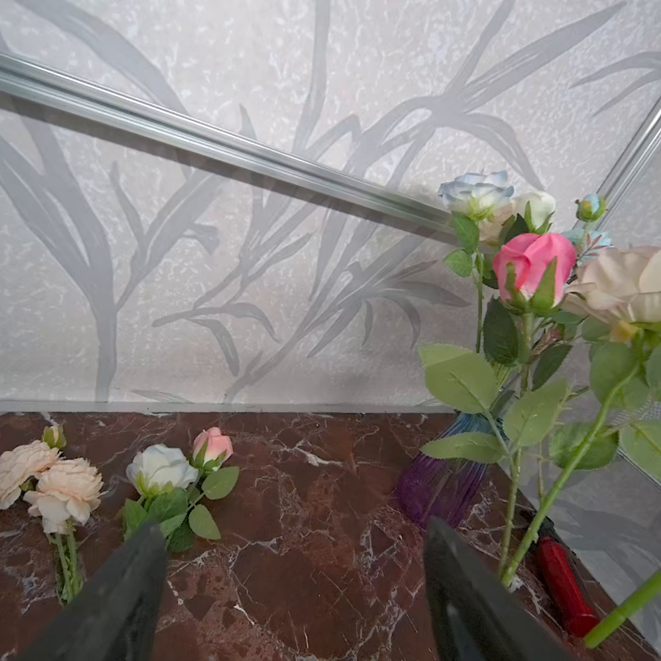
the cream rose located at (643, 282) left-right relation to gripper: Right
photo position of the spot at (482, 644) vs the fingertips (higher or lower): Lower
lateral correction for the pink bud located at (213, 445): Left
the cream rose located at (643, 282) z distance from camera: 10.1 inches
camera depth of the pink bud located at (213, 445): 20.1 inches
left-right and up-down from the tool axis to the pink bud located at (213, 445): 4.2 inches to the left, 10.9 inches down
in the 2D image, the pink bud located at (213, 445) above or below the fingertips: Above
